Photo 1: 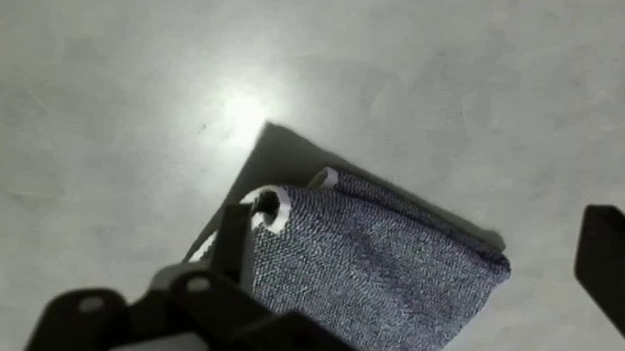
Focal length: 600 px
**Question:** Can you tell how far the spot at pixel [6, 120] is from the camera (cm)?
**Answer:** 38.2

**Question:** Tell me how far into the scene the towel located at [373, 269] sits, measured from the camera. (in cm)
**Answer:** 43.1

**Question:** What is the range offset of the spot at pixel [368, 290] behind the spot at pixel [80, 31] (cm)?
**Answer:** 9.5

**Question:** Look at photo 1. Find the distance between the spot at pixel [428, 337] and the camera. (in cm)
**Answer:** 49.9

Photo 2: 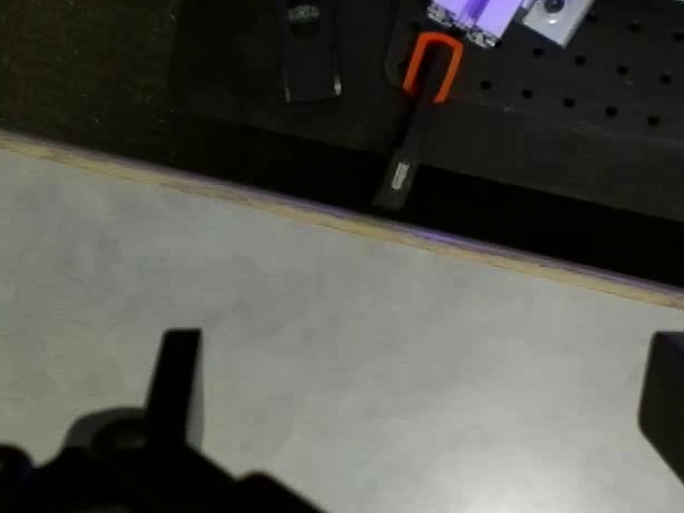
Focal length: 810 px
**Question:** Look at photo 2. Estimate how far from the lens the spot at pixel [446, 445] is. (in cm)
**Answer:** 53.0

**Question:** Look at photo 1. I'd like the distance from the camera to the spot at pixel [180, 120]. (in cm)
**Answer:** 39.8

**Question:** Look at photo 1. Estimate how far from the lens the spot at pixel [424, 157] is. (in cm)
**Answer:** 44.4

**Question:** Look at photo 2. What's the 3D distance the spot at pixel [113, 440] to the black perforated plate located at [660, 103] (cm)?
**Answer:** 47.5

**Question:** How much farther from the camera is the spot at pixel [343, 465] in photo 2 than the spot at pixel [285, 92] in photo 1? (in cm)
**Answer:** 13.7

